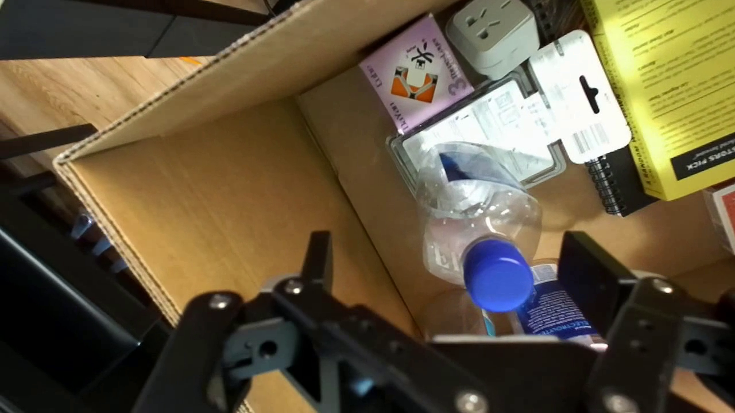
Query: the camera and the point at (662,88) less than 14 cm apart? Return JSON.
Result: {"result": false}
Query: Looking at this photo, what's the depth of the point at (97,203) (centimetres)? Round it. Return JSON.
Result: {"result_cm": 14}
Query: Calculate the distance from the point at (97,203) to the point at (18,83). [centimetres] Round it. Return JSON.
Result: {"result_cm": 160}
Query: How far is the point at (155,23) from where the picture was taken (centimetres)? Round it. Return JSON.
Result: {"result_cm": 57}
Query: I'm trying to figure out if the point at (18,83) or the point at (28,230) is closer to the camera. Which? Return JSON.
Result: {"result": "point at (28,230)"}
